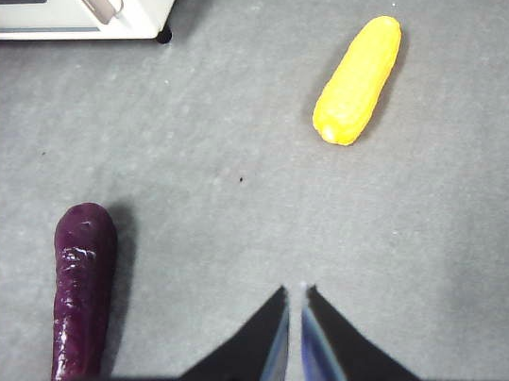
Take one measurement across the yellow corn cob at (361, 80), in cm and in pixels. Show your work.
Actual size ≈ 3.8 cm
Edges: (338, 68), (379, 90)
Size in pixels = √((379 - 338)² + (90 - 68)²) = 47 px
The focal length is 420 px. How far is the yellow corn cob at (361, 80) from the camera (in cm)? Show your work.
Distance from the camera = focal length · actual size / size in pixels = 420 · 3.8 / 47 = 34.0 cm
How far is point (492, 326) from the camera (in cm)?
28.4
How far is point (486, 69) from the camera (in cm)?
36.5
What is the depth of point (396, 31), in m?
0.364
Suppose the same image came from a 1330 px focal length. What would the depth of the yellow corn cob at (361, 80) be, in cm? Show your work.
Distance from the camera = focal length · actual size / size in pixels = 1330 · 3.8 / 47 = 107.5 cm
